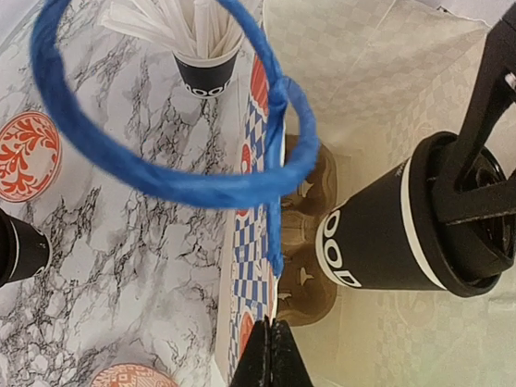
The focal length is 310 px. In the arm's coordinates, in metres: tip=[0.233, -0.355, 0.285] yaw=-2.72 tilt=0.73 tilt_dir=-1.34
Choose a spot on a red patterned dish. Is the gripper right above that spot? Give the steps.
Red patterned dish: at (25, 155)
Where the gripper would land: (233, 280)
Error right in the picture ≈ -0.289 m
Error up in the picture ≈ 0.144 m
Picture right, in the arm's axes = (cos(yaw), sin(yaw)) = (cos(-2.72), sin(-2.72)) = (-0.912, -0.409)
Picture up, in the arm's axes = (-sin(yaw), cos(yaw)) = (0.409, -0.912)
Move = error right × picture right + error up × picture up = -0.289 × (-0.912, -0.409) + 0.144 × (0.409, -0.912) = (0.322, -0.013) m
New position = tip + move = (0.233, -0.355) + (0.322, -0.013) = (0.555, -0.368) m
Distance to move = √(0.322² + (-0.013)²) = 0.322 m
Lined up (within 0.02 m)? 0.322 ≥ 0.02, so no
